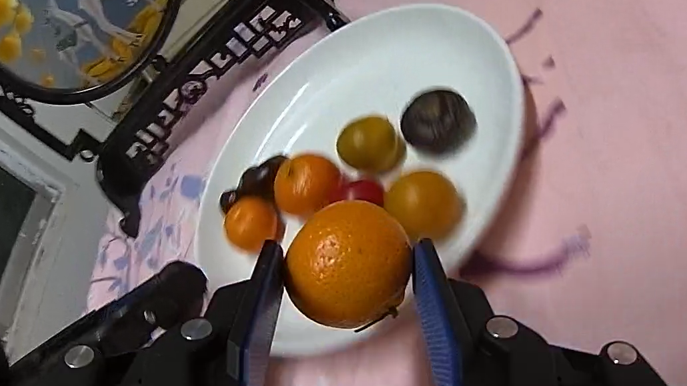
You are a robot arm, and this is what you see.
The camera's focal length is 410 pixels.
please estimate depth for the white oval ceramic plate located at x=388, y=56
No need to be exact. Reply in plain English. It's 31 cm away.
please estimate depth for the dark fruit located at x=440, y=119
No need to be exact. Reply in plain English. It's 22 cm away.
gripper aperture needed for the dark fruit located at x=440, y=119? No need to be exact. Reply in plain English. Probably around 4 cm.
